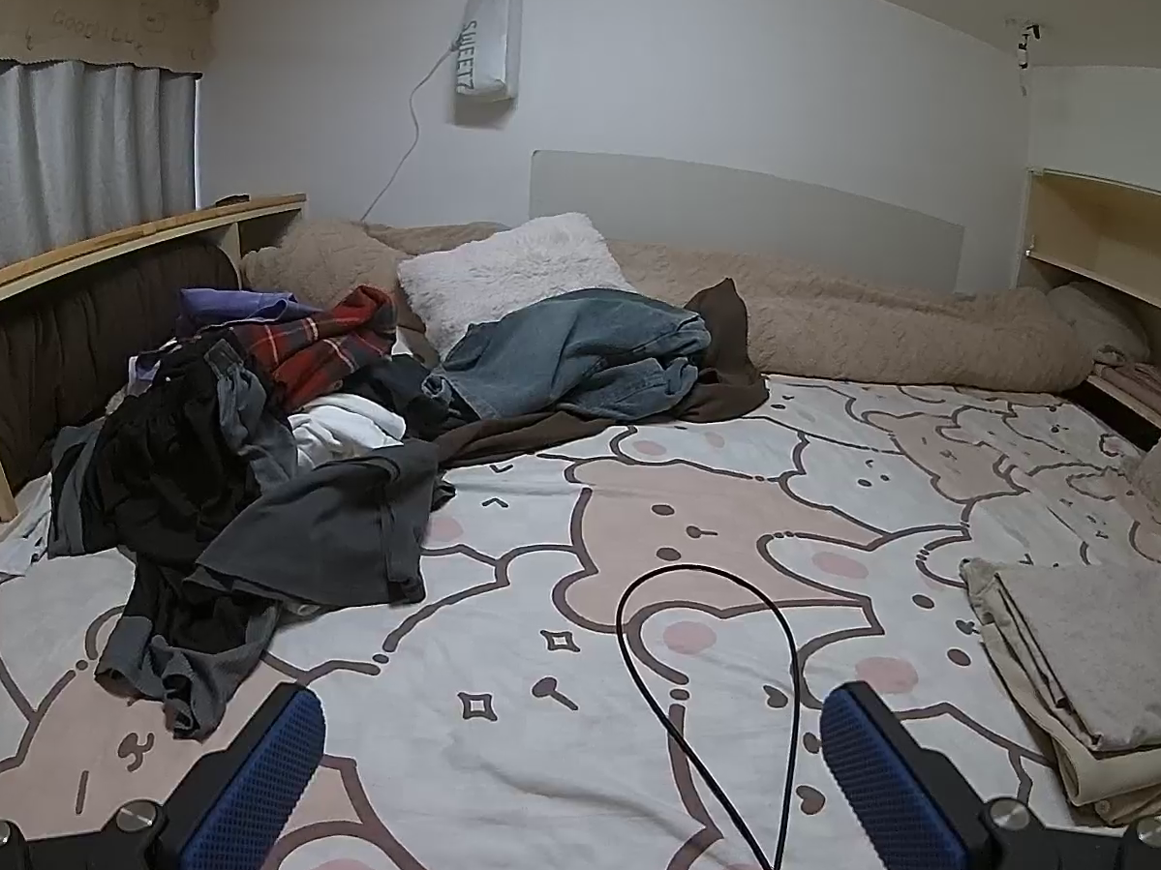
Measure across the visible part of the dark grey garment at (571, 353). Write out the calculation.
Actual size ~ 38.6 cm
Opposite edges: (450, 351), (701, 356)
Apparent size = sqrt((701 - 450)**2 + (356 - 351)**2) = 251 px
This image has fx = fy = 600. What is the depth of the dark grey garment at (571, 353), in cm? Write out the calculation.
Distance from the camera = focal length * actual size / apparent size = 600 * 38.6 / 251 = 92.3 cm
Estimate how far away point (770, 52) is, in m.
1.01
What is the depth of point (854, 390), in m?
1.04
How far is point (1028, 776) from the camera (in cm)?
32.4
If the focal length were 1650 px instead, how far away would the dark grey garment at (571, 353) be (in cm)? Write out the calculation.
Distance from the camera = focal length * actual size / apparent size = 1650 * 38.6 / 251 = 253.7 cm
